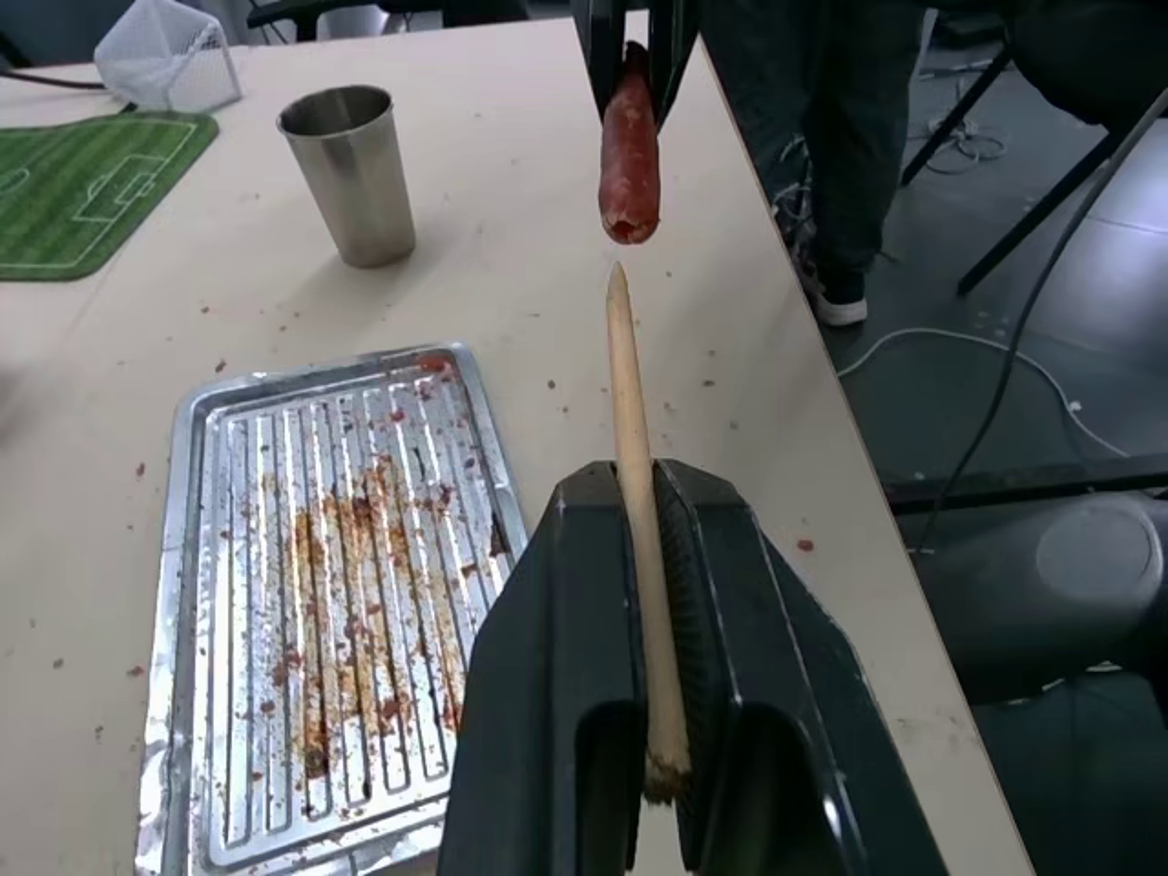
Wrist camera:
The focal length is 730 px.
**Question:** How long is it, the cup @ (351, 174), in m? No need to be exact. Format: JSON
**Answer:** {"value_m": 0.10}

**Question:** How wide is the cup @ (351, 174), so I know how far to open the claw, in m? No need to be exact. Format: JSON
**Answer:** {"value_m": 0.05}

**Question:** Which has the lower depth value, the skewer @ (632, 440) or the cup @ (351, 174)? Format: JSON
**Answer:** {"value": "skewer"}

